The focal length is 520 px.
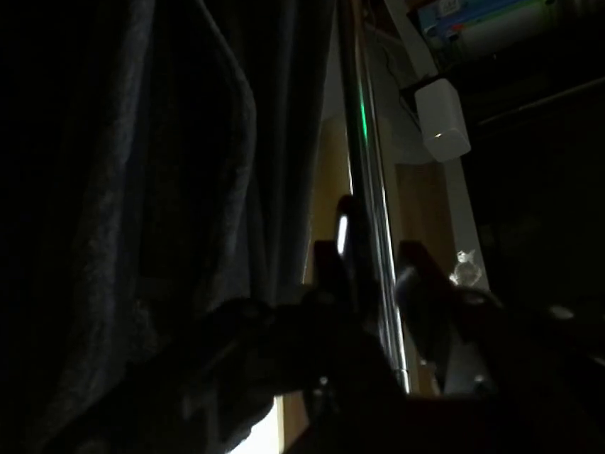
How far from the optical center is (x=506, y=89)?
1.47m

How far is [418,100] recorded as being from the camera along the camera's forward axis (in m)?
1.43

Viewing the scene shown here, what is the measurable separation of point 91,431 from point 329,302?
6.1cm

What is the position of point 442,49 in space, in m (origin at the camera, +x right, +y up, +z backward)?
(0.387, 0.496, -1.467)

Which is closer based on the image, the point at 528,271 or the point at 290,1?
the point at 290,1

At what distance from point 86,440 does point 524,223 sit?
1419 mm

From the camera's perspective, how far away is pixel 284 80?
386mm

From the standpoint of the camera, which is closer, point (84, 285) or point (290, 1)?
point (84, 285)

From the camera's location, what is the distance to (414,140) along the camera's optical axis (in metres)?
1.44

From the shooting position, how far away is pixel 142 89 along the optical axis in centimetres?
21.5

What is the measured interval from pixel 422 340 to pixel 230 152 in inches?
7.12

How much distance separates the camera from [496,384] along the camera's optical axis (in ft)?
0.30

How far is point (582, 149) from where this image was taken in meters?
1.34

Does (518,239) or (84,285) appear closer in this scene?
(84,285)

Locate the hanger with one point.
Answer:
[379,244]

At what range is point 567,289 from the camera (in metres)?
1.27

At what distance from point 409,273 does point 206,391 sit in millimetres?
78

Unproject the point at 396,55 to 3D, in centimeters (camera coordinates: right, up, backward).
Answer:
(28.6, 52.3, -159.9)
